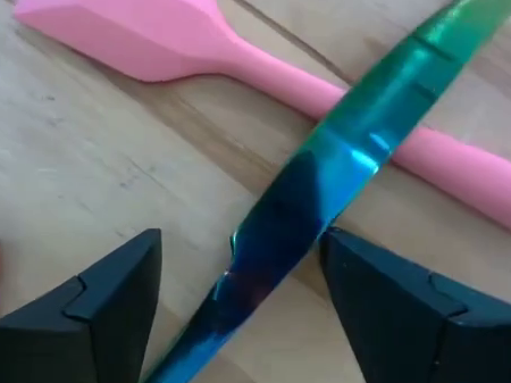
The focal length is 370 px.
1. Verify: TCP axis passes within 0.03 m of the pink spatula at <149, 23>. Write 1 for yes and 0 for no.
0
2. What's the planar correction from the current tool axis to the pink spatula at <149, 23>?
left by 2.7 cm; up by 6.1 cm
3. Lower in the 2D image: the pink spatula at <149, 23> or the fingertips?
the fingertips
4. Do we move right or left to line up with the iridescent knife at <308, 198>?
right
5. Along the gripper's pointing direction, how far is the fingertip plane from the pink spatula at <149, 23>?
approx. 0.6 cm
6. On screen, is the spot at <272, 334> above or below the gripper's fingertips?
below
